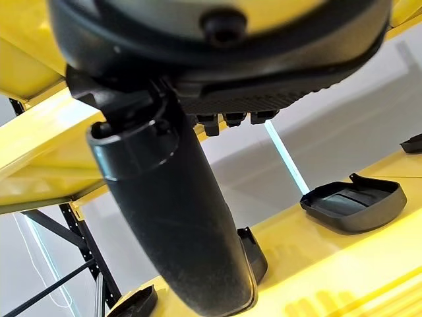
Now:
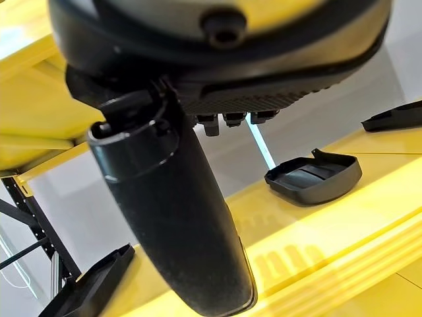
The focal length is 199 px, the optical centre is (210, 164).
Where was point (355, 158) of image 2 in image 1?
[398, 184]
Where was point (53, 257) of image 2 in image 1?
[98, 278]
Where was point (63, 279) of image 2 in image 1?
[105, 300]
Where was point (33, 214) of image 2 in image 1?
[83, 237]
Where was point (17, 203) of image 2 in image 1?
[70, 226]
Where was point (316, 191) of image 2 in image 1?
[359, 218]
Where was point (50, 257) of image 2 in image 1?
[95, 278]
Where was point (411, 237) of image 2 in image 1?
out of view
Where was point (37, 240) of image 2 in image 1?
[84, 262]
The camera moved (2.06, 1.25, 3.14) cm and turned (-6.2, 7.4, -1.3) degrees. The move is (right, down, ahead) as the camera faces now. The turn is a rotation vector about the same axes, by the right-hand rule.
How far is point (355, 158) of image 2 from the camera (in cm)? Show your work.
In image 1: (398, 184)
Lens distortion: small
Corrected for the turn = (398, 184) rotated by (6.2, -7.4, 1.3) degrees = (353, 165)
Shift in y = 165 - 158 = 7 px, too small to triangulate
Estimated depth ~ 34.6 cm
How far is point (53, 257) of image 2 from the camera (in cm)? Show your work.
In image 1: (98, 278)
Lens distortion: small
Corrected for the turn = (98, 278) rotated by (6.2, -7.4, 1.3) degrees = (66, 256)
Shift in x = 66 - 53 = 13 px
Pixels from centre = 66 - 210 = -144 px
Depth = (focal length * move right - pixels from centre * move ahead) / shift = (199 * 2.06 - (-144) * 3.14) / 13 = (409.94 - (-452.16)) / 13 = 862.1 / 13 = 66.3 cm
